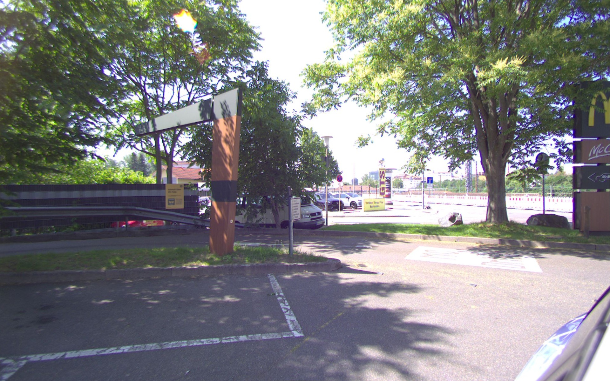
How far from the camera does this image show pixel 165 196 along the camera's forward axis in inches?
429

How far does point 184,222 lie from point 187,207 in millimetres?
654

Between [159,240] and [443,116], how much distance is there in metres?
10.5

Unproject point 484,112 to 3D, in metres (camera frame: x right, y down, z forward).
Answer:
(5.94, -2.31, 10.20)

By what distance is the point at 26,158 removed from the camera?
5.84 m

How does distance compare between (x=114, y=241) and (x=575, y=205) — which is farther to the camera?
(x=575, y=205)

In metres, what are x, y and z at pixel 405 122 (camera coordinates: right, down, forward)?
(4.14, -2.47, 12.50)

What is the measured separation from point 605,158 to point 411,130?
574cm

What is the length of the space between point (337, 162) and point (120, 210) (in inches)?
2793

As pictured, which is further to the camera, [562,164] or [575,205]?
[562,164]

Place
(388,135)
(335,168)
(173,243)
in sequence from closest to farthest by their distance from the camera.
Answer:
(173,243), (388,135), (335,168)

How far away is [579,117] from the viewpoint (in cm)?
916

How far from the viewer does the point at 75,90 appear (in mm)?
5656

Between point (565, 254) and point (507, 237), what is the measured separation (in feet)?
4.98

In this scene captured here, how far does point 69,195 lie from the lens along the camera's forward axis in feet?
31.8

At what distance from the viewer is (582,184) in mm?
9191

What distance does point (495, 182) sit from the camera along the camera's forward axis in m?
10.1

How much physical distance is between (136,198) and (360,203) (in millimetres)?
22997

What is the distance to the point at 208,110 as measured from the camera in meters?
6.49

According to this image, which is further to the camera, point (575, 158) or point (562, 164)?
point (562, 164)

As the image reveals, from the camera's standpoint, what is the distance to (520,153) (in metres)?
10.5

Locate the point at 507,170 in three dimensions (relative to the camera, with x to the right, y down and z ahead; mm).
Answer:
(6589, -522, 10071)

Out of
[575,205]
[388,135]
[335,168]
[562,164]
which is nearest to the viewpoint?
[575,205]
